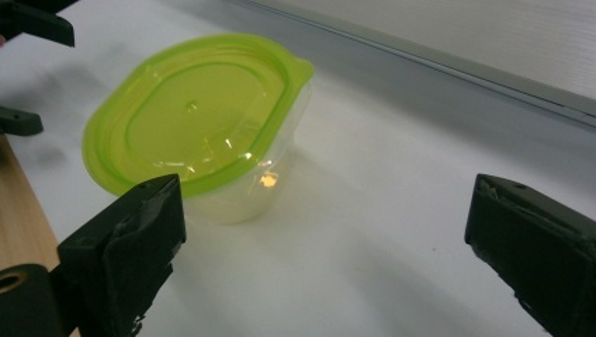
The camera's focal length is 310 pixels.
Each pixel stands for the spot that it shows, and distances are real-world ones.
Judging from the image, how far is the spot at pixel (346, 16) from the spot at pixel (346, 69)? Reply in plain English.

The real-world distance between the spot at pixel (346, 16) and the spot at pixel (346, 69) is approximately 4.5 cm.

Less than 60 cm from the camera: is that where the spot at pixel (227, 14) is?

Yes.

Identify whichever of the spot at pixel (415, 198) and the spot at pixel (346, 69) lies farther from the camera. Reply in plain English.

Of the spot at pixel (415, 198) and the spot at pixel (346, 69), the one farther from the camera is the spot at pixel (346, 69).

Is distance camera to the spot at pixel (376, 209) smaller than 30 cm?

Yes.

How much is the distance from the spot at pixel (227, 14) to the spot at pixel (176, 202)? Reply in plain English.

As the crow flies, the spot at pixel (227, 14) to the spot at pixel (176, 202) is 27.8 cm.

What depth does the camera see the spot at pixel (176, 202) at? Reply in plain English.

From the look of it, the spot at pixel (176, 202) is 8.5 cm from the camera.

